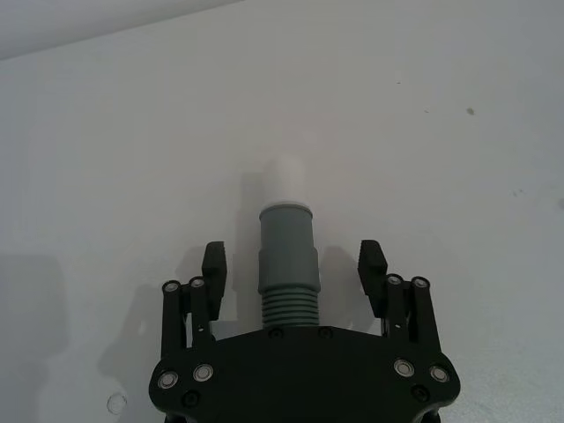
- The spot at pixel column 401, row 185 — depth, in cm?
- ~19.6 centimetres
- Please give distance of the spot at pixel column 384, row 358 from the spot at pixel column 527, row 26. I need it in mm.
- ~336 millimetres
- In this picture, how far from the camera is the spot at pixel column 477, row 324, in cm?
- ~16.5 centimetres
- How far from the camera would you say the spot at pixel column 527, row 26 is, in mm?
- ~299 millimetres
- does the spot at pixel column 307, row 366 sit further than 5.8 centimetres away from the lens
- Yep
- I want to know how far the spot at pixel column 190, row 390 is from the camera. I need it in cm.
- ~9.6 centimetres
